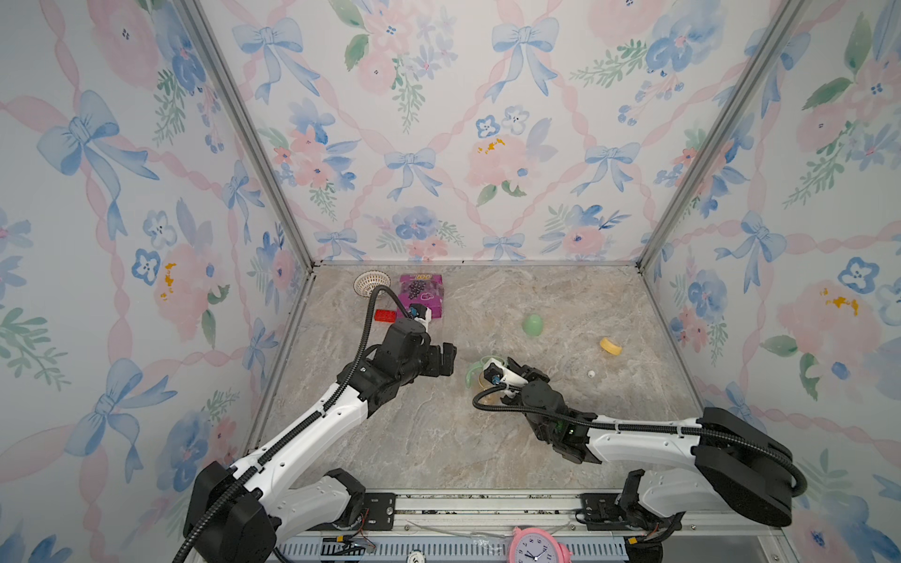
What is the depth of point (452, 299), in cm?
113.7
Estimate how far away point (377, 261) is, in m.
1.264
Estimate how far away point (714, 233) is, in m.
0.940
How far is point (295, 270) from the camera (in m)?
1.207
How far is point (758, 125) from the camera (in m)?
0.801
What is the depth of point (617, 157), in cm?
97.7
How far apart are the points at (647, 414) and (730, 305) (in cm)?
34.8
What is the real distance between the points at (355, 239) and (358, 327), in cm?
32.3
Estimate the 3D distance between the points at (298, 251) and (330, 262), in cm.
11.2
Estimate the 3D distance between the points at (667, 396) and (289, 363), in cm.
104.1
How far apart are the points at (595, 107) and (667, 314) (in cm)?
69.4
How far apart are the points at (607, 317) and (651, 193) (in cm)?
39.9
